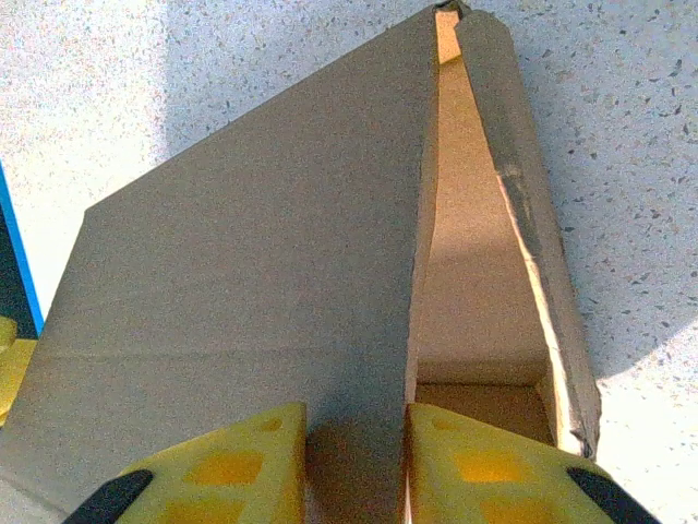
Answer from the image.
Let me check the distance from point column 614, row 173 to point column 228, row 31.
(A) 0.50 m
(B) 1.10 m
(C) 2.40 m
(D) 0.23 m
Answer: D
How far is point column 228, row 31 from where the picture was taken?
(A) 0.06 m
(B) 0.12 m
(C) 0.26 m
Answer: C
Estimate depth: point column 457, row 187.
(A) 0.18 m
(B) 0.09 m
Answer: A
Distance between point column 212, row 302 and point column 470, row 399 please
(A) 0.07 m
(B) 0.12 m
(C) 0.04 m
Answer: B
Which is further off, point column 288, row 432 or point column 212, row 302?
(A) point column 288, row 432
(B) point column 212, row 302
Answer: B
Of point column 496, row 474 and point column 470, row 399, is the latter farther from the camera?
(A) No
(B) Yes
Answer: B
